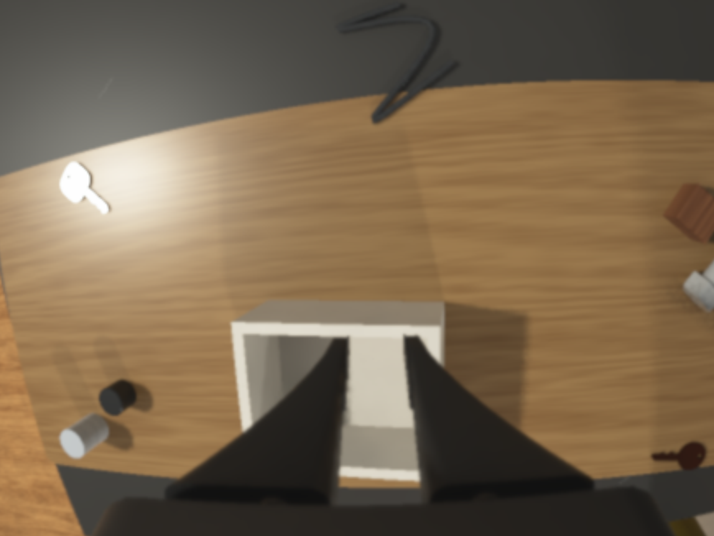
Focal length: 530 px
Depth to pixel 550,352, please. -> 33.3 centimetres
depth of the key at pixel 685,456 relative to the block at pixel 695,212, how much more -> 4.3 centimetres
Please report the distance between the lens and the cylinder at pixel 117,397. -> 38.0 centimetres
